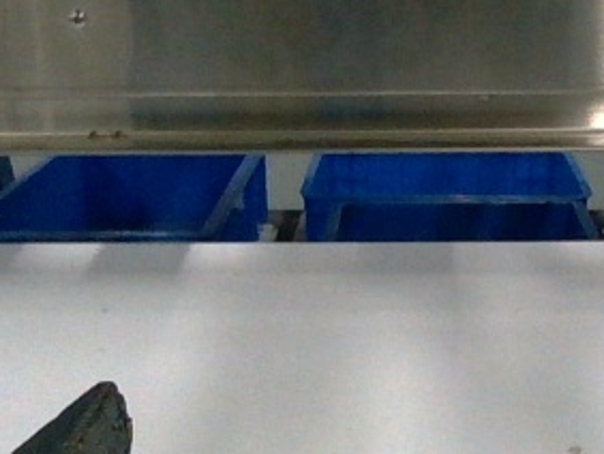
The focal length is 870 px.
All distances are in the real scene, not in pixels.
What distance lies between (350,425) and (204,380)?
0.080 metres

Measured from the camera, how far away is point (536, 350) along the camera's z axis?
0.433 metres

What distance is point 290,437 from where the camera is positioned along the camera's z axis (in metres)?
0.395

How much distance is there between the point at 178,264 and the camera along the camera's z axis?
53.0 cm

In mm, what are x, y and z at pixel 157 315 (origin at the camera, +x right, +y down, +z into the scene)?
(-76, 49, 487)

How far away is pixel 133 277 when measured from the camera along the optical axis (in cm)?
52.1

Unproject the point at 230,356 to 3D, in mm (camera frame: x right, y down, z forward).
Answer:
(-35, 66, 449)

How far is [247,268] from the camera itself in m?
0.520

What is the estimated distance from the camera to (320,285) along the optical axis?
49.8 cm

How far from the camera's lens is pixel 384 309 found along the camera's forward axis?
0.474 meters

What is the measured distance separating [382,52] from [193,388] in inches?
7.50

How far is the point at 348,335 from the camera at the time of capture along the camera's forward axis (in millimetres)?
457

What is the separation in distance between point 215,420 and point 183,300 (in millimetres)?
101

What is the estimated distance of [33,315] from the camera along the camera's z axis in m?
0.495

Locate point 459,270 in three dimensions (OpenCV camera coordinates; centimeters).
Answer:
(9.3, 2.6, 50.1)
